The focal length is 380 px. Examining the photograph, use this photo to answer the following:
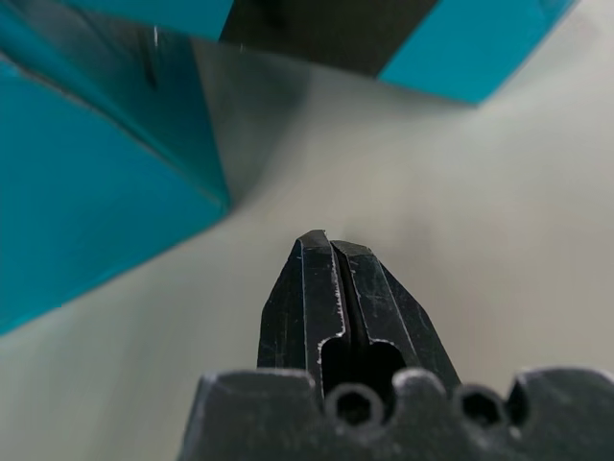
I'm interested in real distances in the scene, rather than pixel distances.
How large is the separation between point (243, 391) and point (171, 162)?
2.32 inches

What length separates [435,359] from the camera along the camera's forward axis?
60mm

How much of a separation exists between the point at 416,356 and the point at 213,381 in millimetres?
31

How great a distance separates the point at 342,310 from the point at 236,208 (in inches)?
2.73

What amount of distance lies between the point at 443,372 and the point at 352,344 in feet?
0.05

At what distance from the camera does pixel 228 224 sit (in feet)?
0.40

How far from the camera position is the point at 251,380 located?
51mm

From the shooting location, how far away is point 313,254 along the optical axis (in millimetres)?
77

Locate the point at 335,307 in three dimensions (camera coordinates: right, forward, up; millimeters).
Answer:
(6, 65, -13)

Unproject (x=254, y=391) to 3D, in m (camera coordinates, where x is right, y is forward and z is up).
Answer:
(-0.006, 0.050, -0.021)

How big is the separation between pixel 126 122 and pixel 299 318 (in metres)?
0.05

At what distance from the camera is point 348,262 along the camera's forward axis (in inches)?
3.00

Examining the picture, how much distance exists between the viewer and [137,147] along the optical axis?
0.285ft

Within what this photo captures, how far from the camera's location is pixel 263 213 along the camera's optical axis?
0.12m

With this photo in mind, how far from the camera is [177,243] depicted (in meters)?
0.12

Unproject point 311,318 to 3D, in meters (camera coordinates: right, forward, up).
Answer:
(0.001, 0.063, -0.015)

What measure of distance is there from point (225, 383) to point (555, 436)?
0.04 metres

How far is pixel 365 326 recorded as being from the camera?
6.3 centimetres
